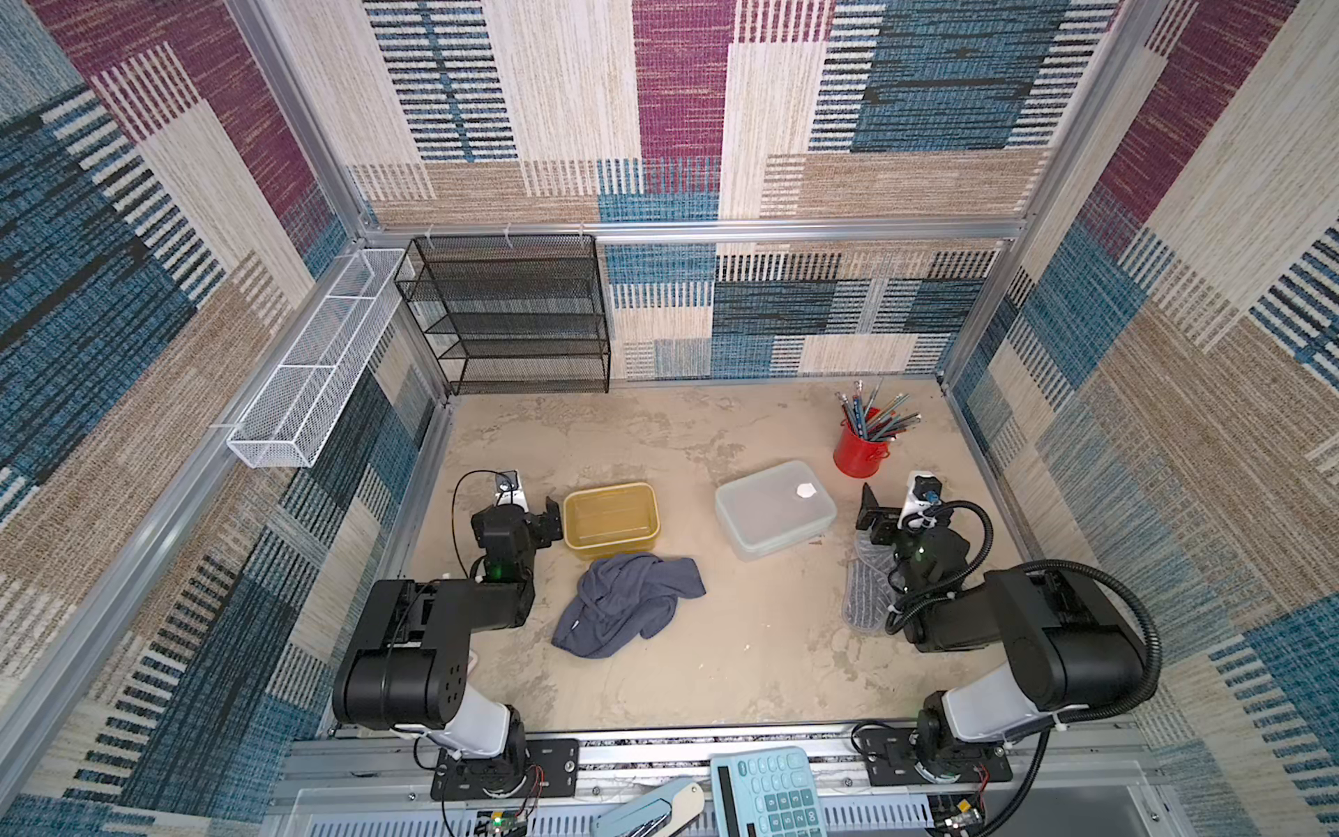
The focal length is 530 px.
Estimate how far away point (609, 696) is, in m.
0.816
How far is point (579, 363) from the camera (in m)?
1.218
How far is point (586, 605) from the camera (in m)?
0.872
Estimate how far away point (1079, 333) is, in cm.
86.1
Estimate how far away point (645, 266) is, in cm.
104.4
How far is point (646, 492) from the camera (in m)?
0.969
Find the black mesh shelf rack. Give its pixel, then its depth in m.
(492, 313), 1.113 m
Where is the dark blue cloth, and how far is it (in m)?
(615, 599), 0.861 m
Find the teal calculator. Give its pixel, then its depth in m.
(752, 787), 0.715 m
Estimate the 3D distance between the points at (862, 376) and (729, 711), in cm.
81.2
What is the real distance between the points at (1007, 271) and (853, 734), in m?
0.875
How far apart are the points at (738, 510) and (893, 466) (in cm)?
36.4
